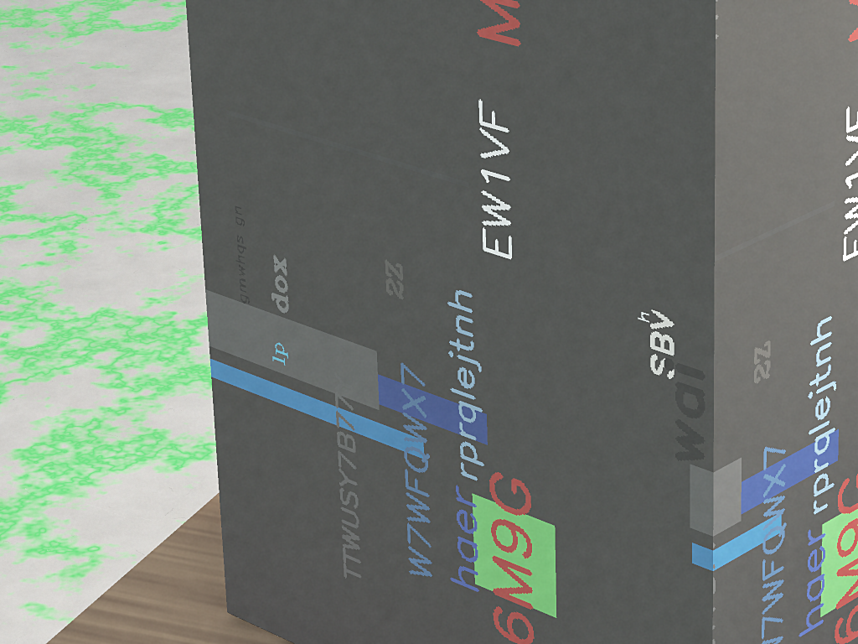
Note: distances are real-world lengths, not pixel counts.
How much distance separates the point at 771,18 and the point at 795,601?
0.146 m

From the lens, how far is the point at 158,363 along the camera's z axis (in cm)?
248.6

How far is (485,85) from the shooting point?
0.672 metres

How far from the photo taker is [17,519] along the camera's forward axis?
222.9cm

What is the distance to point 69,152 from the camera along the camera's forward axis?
297.6 cm

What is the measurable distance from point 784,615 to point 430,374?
10.2 cm

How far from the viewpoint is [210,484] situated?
227.3cm

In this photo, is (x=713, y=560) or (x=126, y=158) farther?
(x=126, y=158)

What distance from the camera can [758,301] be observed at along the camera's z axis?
65.6cm

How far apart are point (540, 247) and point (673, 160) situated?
0.161 feet

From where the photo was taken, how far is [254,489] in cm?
77.9

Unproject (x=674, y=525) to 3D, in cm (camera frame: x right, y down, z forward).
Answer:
(5.6, 4.6, 67.3)

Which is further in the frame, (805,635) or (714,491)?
(805,635)

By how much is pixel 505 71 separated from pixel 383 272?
0.073 metres

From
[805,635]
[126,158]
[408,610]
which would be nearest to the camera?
[805,635]

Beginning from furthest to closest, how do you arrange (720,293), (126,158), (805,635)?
(126,158), (805,635), (720,293)

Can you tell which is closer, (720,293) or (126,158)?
(720,293)

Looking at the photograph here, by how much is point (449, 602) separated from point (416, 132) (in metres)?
0.122

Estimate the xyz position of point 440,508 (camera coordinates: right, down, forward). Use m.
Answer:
(0.003, 0.046, 0.729)

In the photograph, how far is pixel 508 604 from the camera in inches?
28.42

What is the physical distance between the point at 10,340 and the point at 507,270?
6.209 feet

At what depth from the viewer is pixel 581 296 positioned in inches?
26.44

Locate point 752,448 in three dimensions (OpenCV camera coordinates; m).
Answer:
(0.072, 0.028, 0.668)
